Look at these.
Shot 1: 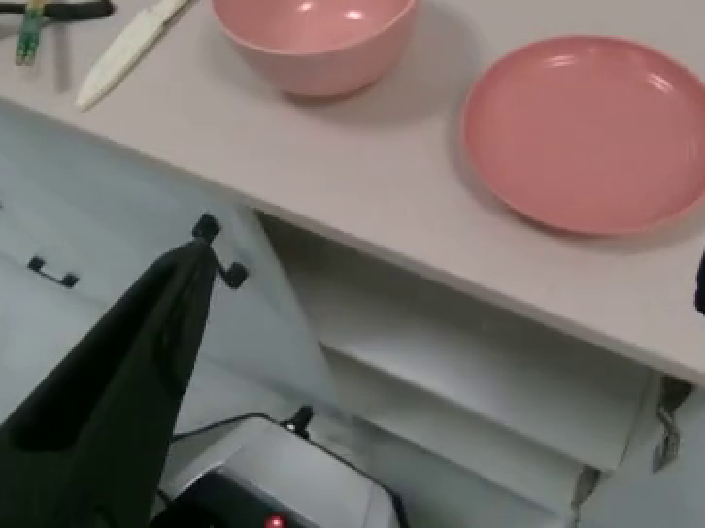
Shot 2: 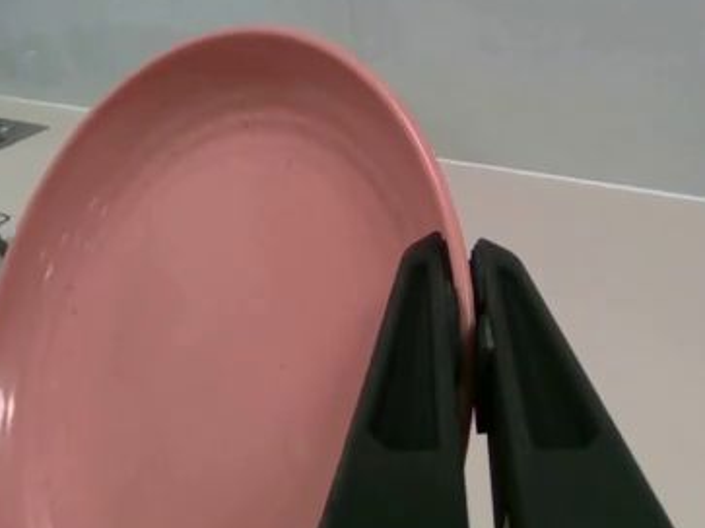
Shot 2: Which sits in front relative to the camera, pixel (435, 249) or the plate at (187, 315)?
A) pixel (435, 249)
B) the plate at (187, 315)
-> A)
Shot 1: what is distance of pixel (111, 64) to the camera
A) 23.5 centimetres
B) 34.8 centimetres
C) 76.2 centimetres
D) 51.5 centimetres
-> D)
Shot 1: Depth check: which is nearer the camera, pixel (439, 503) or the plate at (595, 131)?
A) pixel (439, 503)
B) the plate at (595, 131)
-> B)
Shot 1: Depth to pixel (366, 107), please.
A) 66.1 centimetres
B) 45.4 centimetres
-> B)
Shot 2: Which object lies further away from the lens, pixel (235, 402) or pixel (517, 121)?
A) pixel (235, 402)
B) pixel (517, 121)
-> B)
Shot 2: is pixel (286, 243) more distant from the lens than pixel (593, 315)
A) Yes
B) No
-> B)
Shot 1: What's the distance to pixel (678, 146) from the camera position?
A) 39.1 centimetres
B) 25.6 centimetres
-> A)
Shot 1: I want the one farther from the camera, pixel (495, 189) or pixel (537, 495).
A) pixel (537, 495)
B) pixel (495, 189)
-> A)
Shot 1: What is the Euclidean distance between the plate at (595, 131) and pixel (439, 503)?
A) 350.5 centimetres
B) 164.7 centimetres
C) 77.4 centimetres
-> C)
